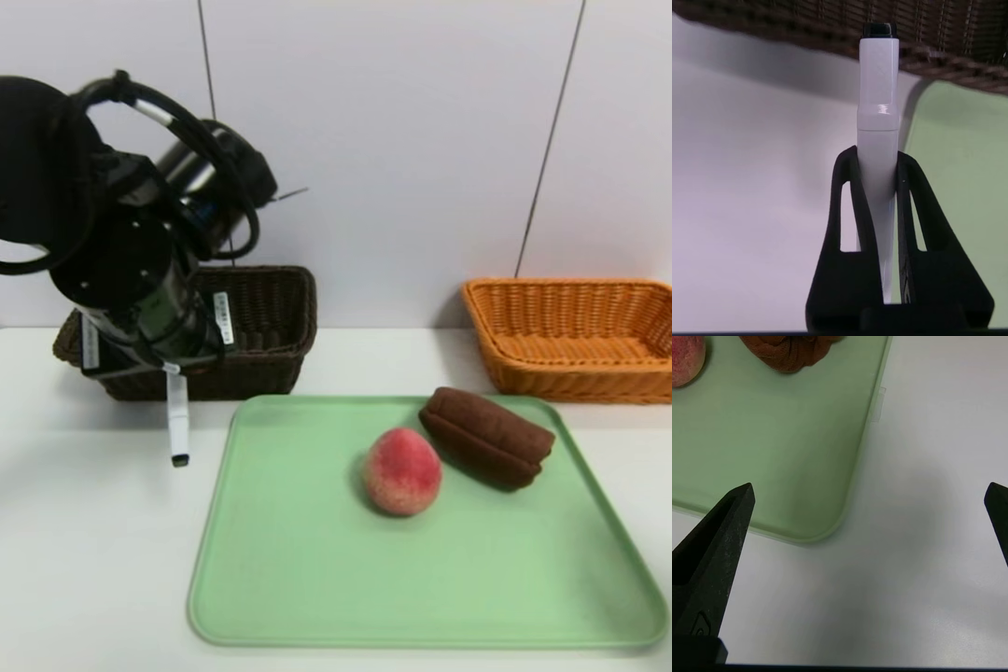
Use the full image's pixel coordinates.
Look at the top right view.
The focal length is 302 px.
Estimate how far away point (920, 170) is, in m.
0.115
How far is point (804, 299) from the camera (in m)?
0.273
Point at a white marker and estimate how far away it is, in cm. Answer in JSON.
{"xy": [877, 139], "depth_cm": 11.5}
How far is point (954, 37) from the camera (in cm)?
25.6
